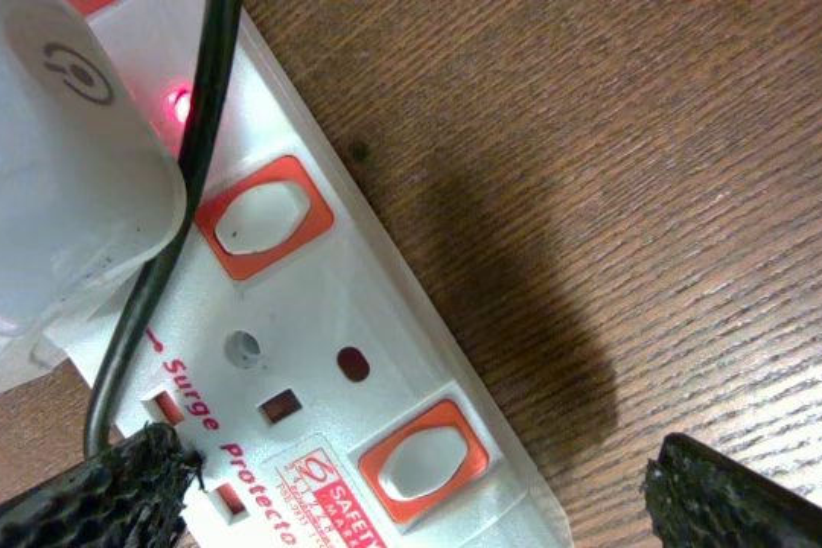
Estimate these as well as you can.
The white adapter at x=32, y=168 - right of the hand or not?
No.
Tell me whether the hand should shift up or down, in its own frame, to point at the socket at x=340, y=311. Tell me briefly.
It's up in the gripper's frame.
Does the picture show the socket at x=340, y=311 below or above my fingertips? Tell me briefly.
The socket at x=340, y=311 appears above the fingertips in the picture.
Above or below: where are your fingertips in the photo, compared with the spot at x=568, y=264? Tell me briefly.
In the photo, the fingertips are below the spot at x=568, y=264.
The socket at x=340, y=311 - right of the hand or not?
No.
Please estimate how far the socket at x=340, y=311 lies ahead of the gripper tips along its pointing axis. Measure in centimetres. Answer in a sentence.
Counting only the direction the gripper points, the socket at x=340, y=311 is ahead of the jaw tips by 0.7 cm.
